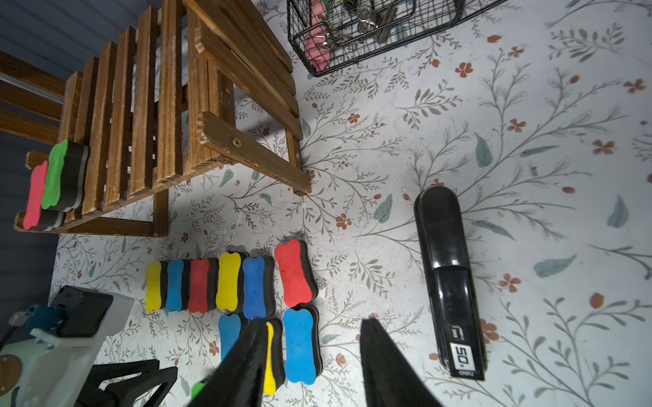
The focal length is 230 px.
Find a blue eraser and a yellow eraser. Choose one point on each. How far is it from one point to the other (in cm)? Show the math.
Blue eraser: at (259, 307), depth ≈ 28.7 cm
Yellow eraser: at (229, 295), depth ≈ 31.1 cm
Difference in the image plane ≈ 4.6 cm
Depth difference = 31.1 - 28.7 = 2.4 cm
Straight-line distance = √(difference in the image plane² + depth difference²) = √(4.6² + 2.4²) = 5.2 cm
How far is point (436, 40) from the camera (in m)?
0.28
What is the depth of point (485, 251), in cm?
22.2
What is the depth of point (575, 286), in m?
0.19
